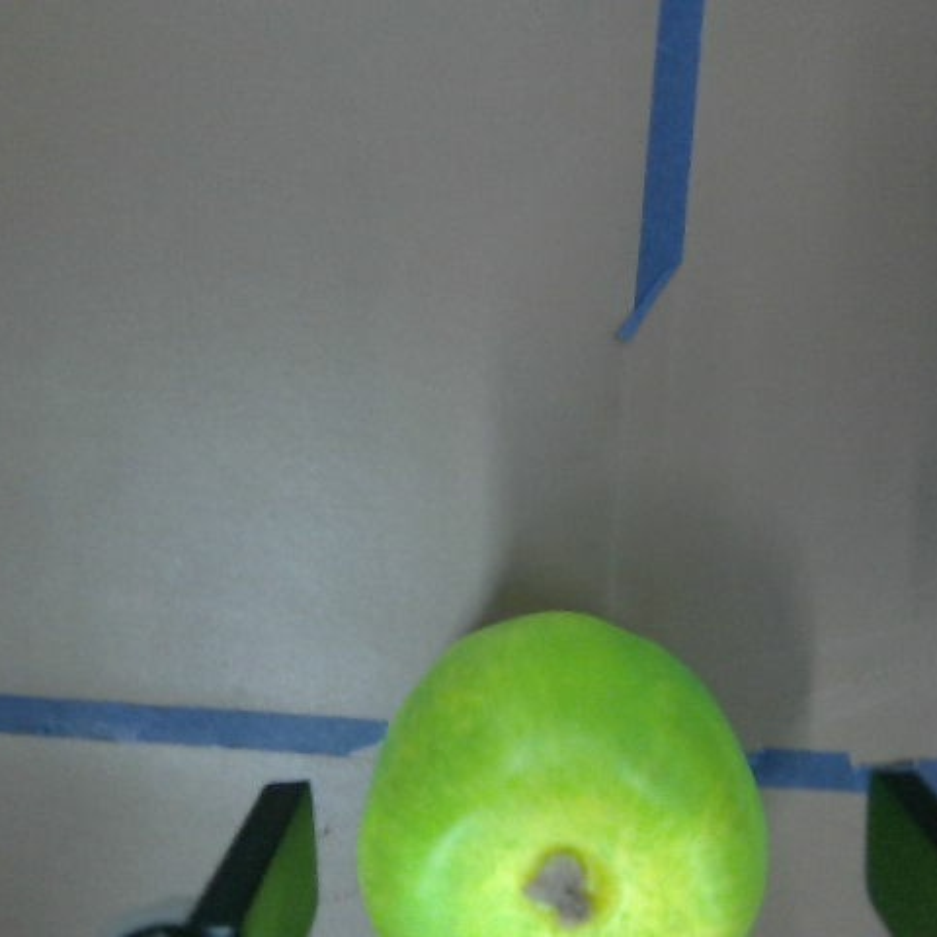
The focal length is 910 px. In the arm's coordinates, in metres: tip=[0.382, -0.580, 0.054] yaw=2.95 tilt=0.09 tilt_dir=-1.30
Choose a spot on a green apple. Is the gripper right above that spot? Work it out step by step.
Green apple: pixel (565, 779)
Spot straight below the gripper: (584, 795)
Gap right in the picture ≈ -0.003 m
Gap up in the picture ≈ 0.006 m
Picture right, in the arm's axes = (cos(yaw), sin(yaw)) = (cos(2.95), sin(2.95)) = (-0.982, 0.190)
Picture up, in the arm's axes = (-sin(yaw), cos(yaw)) = (-0.190, -0.982)
Move = gap right × picture right + gap up × picture up = -0.003 × (-0.982, 0.190) + 0.006 × (-0.190, -0.982) = (0.002, -0.006) m
New position = tip + move = (0.382, -0.580) + (0.002, -0.006) = (0.384, -0.586) m
Distance to move = √(0.002² + (-0.006)²) = 0.006 m
Lined up (within 0.02 m)? 0.006 < 0.02, so yes
